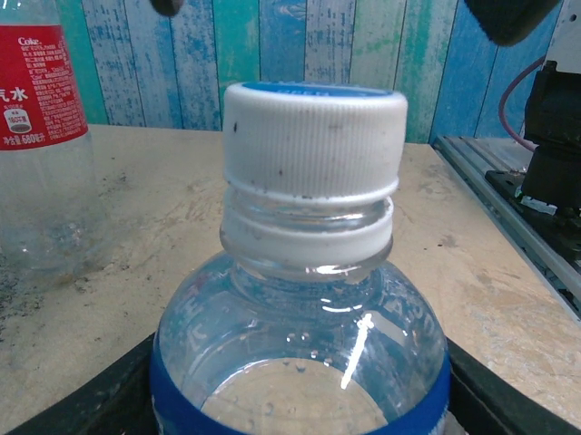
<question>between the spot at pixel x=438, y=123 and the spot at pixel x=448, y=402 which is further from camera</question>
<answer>spot at pixel x=438, y=123</answer>
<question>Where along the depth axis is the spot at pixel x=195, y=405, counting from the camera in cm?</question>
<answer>6.2</answer>
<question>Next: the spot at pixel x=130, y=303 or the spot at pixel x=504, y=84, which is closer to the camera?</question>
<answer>spot at pixel x=130, y=303</answer>
